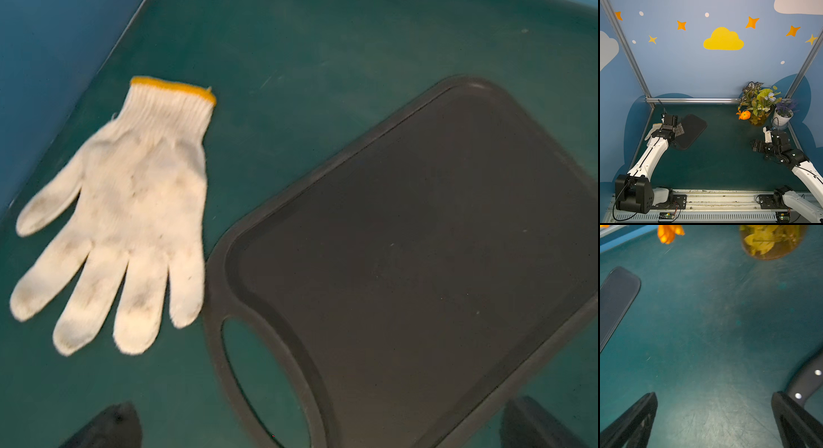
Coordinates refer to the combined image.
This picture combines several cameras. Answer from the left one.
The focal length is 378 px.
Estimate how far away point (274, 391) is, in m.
0.25
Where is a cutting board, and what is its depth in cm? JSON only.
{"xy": [426, 271], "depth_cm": 27.9}
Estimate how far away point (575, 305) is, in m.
0.27
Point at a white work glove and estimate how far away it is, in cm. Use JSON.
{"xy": [134, 200], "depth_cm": 28.8}
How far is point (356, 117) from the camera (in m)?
0.32
